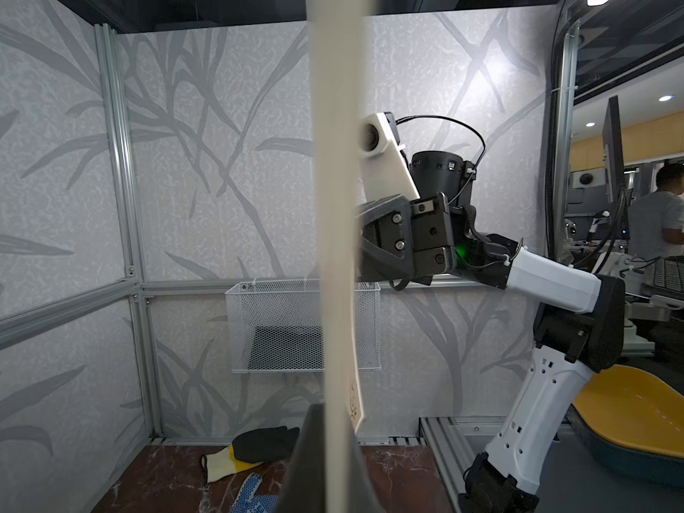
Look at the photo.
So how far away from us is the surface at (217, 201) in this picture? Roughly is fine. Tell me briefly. Roughly 715mm from the viewpoint.
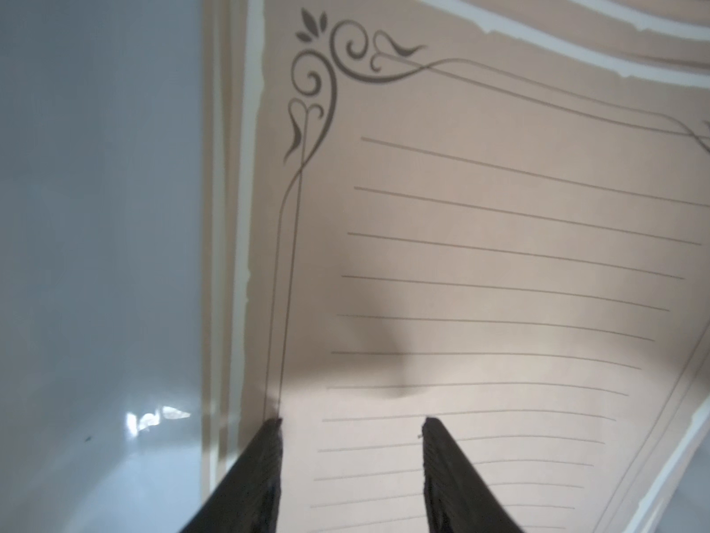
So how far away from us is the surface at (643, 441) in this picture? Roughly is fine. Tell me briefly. Roughly 142mm from the viewpoint.
